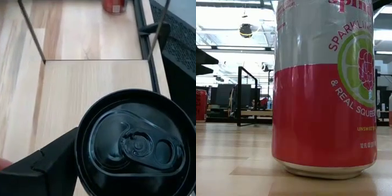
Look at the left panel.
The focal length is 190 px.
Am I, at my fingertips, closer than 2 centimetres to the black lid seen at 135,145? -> no
